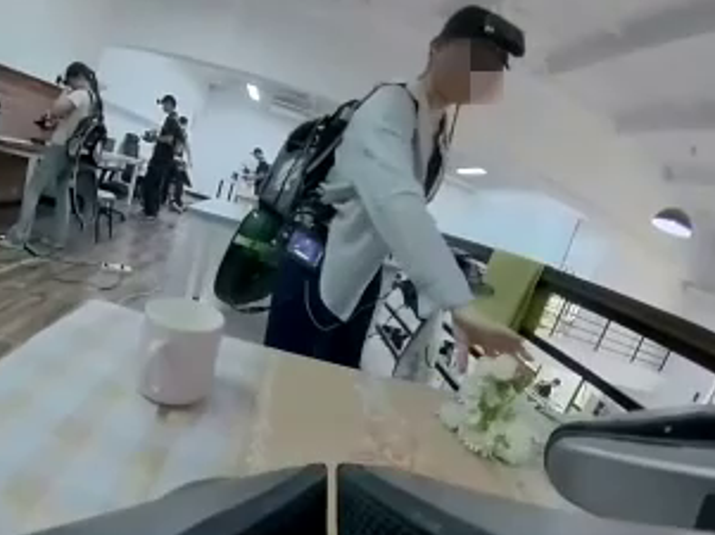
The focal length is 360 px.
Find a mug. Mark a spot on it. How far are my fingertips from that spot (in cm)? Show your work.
Where the fingertips would meet: pixel (346, 458), depth: about 11.0 cm
Mug: pixel (184, 350), depth: about 31.5 cm
Forward = object depth - fingertip depth = 31.5 - 11.0 = 20.5 cm
Right of the fingertips: about -13.5 cm
Down from the fingertips: about -0.1 cm
Straight-line distance = sqrt(forward^2 + right^2 + down^2) = sqrt(20.5^2 + (-13.5)^2 + (-0.1)^2) = 24.5 cm
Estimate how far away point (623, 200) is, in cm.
422.2
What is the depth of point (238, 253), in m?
1.053
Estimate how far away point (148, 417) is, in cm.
30.8
